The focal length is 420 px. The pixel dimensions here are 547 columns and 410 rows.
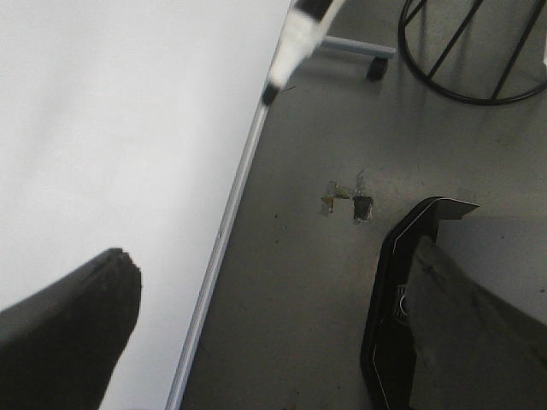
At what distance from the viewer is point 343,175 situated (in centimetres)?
112.3

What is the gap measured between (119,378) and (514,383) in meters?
0.377

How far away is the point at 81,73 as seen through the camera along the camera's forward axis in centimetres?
34.6

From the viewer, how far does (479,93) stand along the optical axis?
3.768ft

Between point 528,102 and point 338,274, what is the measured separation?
0.685 metres

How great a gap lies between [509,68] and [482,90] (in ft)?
0.325

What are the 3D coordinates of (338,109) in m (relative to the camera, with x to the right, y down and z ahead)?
(0.181, -0.214, 1.174)

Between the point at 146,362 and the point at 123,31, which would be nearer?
the point at 123,31

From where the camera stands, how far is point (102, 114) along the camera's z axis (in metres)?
0.350

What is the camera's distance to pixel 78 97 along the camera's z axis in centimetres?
34.8

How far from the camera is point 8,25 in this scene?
1.109 feet

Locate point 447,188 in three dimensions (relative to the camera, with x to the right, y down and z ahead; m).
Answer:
(0.447, 0.006, 1.087)

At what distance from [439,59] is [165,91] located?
3.333 ft

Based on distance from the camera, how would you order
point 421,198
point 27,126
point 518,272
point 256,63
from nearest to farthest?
point 27,126
point 256,63
point 518,272
point 421,198

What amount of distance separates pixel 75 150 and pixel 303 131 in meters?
0.863

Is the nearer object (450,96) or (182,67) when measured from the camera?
(182,67)

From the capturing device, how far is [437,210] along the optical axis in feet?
3.079

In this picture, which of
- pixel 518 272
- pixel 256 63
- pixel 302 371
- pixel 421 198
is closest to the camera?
pixel 256 63

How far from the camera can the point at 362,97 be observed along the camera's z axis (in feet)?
3.859

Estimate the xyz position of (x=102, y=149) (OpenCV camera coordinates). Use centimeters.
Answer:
(-14.2, -3.0, 35.0)

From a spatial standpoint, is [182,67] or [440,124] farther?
[440,124]

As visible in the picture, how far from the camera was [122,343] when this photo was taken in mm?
103

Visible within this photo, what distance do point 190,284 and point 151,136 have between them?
6.13 inches
